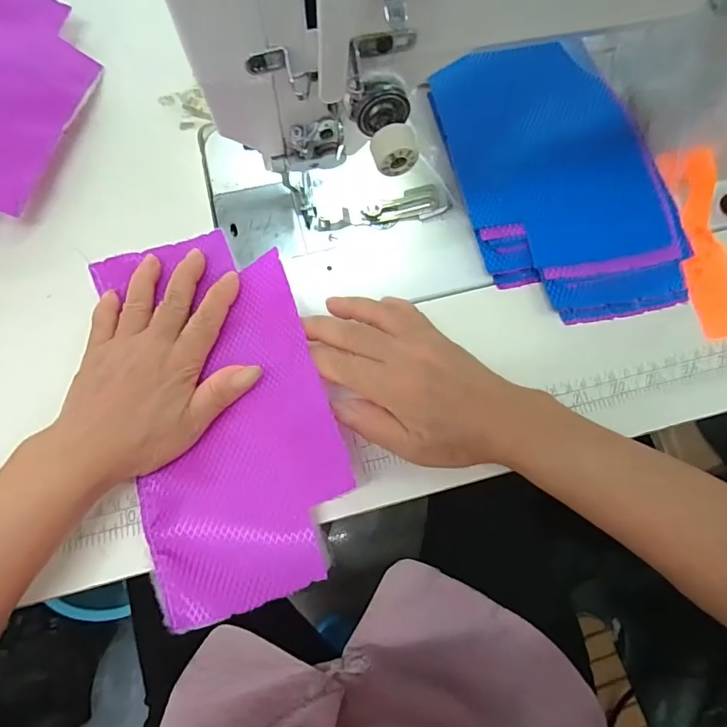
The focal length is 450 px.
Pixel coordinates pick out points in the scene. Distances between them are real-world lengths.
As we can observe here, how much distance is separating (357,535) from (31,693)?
0.53 metres

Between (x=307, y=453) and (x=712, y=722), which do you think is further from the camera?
(x=712, y=722)

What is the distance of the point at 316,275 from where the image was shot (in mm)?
310

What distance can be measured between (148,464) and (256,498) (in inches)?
2.42

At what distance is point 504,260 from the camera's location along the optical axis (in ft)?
1.02

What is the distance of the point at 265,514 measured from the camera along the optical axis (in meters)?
0.25

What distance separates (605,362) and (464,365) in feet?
0.36

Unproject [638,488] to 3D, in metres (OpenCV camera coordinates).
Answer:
(0.136, 0.062, 0.224)

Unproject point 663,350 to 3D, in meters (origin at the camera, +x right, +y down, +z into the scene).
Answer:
(0.199, -0.008, 0.301)

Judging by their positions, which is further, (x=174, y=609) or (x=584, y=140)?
(x=584, y=140)

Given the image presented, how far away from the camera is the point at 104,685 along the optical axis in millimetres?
650

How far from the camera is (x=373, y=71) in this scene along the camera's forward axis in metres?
0.19

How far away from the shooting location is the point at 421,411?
0.24m

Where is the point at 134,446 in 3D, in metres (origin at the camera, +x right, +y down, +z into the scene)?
(-0.121, 0.044, 0.238)

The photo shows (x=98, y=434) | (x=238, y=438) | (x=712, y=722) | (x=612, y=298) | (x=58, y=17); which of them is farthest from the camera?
(x=712, y=722)

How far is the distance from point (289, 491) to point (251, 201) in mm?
208

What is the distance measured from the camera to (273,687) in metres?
0.39

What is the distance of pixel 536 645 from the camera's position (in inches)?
15.21

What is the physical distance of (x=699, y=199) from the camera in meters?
0.32

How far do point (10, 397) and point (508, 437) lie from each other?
0.32 meters

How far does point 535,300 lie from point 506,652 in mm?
299

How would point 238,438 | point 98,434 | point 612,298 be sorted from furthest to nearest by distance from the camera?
point 612,298
point 238,438
point 98,434

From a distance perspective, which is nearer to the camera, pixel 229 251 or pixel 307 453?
pixel 307 453
